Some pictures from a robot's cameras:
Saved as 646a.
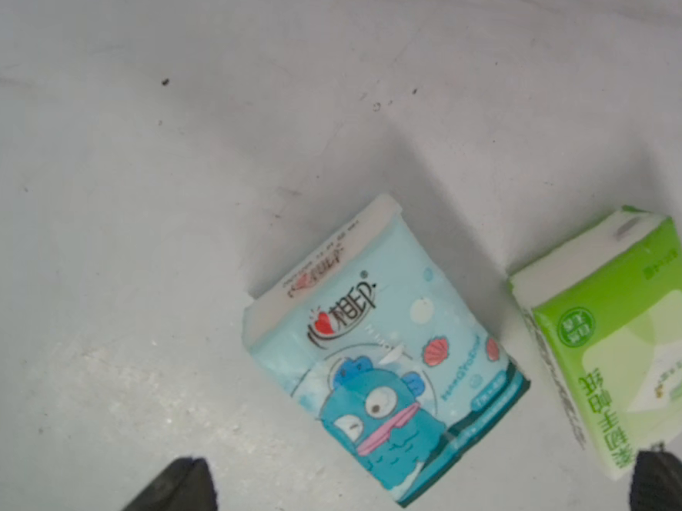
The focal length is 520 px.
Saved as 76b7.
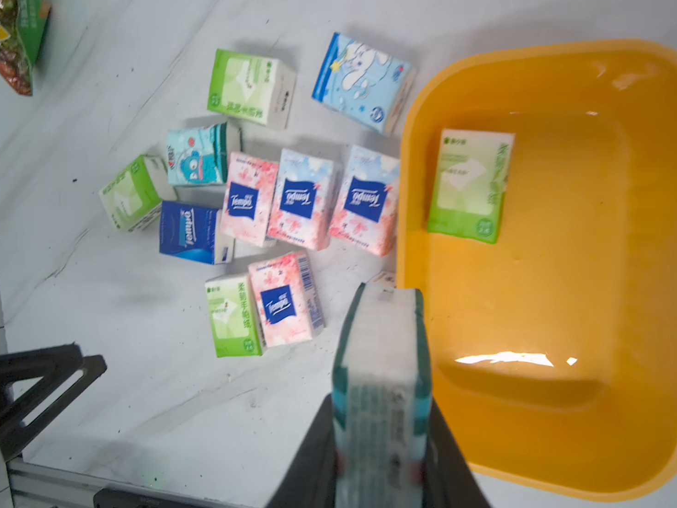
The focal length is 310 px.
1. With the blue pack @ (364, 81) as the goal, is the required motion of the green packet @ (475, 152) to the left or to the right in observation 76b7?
left
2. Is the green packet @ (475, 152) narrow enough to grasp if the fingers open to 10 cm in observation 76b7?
yes
